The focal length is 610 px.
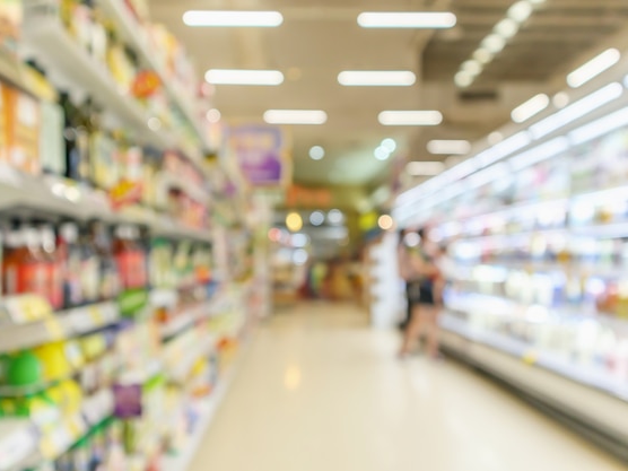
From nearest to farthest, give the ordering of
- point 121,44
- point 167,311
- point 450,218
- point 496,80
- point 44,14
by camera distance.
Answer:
point 44,14, point 121,44, point 167,311, point 450,218, point 496,80

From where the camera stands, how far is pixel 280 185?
10398mm

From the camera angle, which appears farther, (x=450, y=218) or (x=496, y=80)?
(x=496, y=80)

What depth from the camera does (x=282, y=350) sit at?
24.6 ft

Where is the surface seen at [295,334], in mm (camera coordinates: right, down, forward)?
(-283, 1508, 9254)

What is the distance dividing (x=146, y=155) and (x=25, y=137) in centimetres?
158

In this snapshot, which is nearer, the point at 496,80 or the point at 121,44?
the point at 121,44

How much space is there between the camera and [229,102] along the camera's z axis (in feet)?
37.2

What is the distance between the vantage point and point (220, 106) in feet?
37.8

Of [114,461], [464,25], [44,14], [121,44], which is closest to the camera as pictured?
[44,14]

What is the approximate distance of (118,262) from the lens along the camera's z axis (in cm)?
231

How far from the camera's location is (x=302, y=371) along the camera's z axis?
237 inches

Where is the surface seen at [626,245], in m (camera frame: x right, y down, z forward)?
(2.08, 0.07, 4.09)

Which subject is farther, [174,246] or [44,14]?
[174,246]

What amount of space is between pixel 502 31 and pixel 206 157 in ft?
23.1

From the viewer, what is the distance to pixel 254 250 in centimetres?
1102

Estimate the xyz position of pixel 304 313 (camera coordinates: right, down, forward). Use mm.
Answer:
(-216, 1744, 13655)

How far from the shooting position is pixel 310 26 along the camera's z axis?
891 cm

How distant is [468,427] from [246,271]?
213 inches

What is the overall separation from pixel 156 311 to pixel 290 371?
322 cm

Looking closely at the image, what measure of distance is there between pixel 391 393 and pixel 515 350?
1.03 m

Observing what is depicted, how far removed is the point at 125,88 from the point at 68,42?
0.71m

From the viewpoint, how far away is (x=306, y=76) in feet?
36.3
